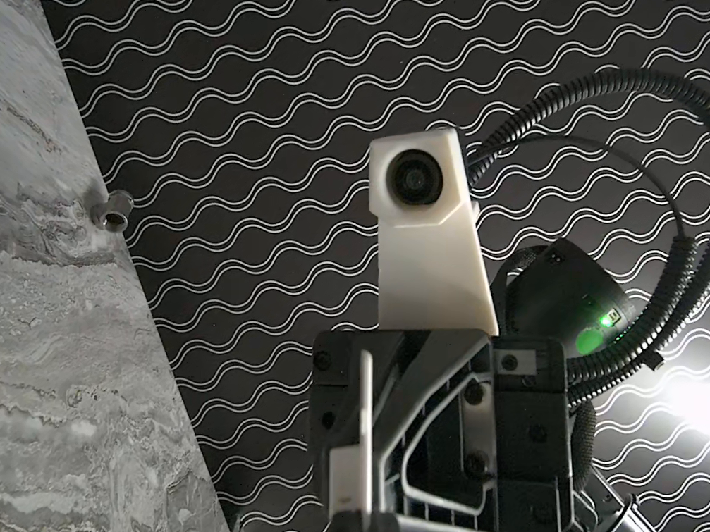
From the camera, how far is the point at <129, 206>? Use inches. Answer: Approx. 21.2 inches
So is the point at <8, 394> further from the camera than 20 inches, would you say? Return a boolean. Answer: False
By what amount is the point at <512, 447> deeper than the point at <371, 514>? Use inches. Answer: Approx. 3.9 inches
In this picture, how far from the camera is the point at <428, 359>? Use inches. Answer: Approx. 6.7 inches
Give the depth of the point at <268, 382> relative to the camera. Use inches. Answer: Approx. 25.7 inches
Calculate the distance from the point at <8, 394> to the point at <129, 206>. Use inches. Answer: Approx. 10.1 inches
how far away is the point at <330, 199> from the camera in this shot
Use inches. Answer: Approx. 25.3 inches
